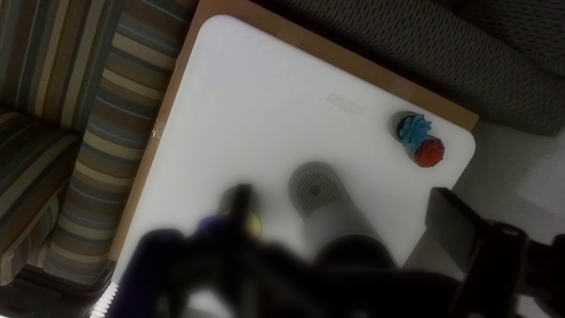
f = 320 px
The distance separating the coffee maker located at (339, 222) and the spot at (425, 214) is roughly 41.5 cm.
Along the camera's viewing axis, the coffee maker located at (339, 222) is 40.3 cm out.
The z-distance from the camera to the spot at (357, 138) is 66.4 cm.
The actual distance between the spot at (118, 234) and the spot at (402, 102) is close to 66.9 cm.
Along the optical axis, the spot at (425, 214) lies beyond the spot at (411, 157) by 9.6 cm.
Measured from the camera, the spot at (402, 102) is 64.9 cm away.
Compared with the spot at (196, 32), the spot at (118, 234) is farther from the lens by 11.5 cm.
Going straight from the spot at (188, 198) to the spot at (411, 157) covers 45.8 cm.
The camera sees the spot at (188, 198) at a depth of 67.4 cm.
